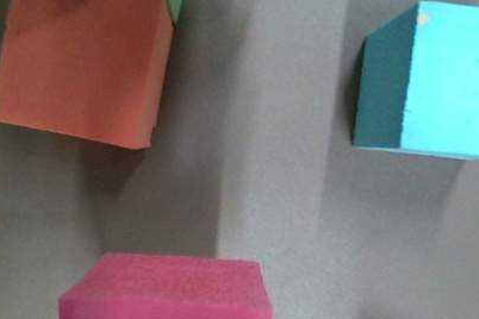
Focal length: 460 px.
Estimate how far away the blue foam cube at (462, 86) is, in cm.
18.2
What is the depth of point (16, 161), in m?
0.24
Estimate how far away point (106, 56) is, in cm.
17.9
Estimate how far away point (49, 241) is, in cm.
24.1
